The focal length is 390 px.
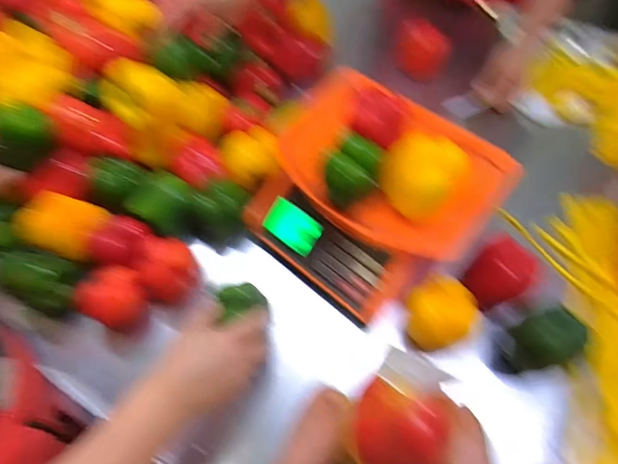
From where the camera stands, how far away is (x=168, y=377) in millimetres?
368

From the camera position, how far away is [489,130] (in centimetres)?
74.4

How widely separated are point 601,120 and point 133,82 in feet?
2.761

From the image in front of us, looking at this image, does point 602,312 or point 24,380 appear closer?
point 24,380

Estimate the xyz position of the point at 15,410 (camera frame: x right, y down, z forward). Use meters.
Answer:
(-0.320, 0.196, 0.427)

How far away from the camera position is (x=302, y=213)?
55.9 centimetres

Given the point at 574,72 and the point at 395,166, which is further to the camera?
the point at 574,72

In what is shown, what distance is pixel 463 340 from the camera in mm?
486

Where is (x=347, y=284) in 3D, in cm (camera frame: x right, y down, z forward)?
(5.2, 7.1, 53.0)

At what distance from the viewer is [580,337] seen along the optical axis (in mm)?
465

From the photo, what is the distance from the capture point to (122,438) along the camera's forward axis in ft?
1.088

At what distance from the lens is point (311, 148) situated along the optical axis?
0.541m

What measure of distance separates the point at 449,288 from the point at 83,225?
0.521 meters

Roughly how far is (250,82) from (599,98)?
68.2cm

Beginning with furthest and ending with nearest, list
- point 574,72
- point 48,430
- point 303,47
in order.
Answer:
point 574,72 > point 303,47 > point 48,430

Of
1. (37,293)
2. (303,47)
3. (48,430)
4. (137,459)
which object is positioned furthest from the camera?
(303,47)

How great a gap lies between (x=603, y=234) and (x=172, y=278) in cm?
64.5

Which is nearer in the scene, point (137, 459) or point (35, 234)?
point (137, 459)

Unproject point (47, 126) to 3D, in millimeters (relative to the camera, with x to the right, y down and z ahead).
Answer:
(-394, -159, 587)

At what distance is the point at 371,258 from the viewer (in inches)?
20.41

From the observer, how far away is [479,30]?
911 mm

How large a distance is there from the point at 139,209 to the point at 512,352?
550mm

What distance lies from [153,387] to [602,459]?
0.513 m
